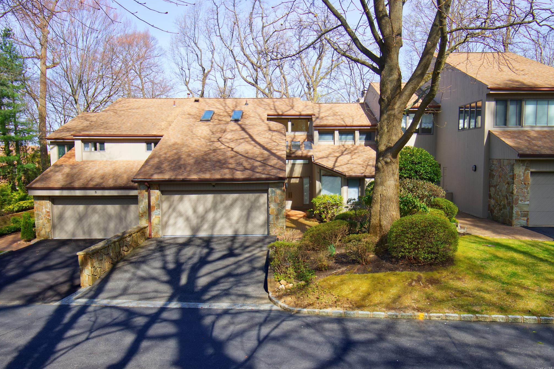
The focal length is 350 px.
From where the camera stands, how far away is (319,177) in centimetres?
1819

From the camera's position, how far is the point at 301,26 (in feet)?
34.4

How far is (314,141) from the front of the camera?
2042 centimetres

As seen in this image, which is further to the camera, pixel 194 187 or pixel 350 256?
pixel 194 187

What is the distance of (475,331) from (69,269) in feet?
38.8

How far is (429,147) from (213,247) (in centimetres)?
1434

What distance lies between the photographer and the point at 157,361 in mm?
5483

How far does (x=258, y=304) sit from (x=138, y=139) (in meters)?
12.8

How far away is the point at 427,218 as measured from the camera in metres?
8.39

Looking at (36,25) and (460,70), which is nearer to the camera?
(36,25)

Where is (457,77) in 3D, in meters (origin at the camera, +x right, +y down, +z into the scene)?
(9.12, -5.44, 17.81)

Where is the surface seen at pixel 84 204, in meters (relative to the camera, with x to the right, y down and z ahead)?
(-8.92, 0.94, 16.33)

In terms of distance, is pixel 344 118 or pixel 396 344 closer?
pixel 396 344

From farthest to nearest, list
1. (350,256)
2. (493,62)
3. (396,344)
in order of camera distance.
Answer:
(493,62) > (350,256) > (396,344)

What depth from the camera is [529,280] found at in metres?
7.70

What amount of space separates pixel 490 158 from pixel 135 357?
15.5 m

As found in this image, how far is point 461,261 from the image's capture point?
852 centimetres

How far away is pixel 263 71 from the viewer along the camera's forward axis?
30742 mm

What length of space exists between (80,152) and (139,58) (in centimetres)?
1607

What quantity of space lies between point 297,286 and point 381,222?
3048mm

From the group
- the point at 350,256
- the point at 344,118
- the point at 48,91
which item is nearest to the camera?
the point at 350,256

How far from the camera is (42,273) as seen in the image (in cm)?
1154

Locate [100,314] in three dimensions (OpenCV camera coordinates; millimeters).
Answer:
(-3811, 2816, 7608)
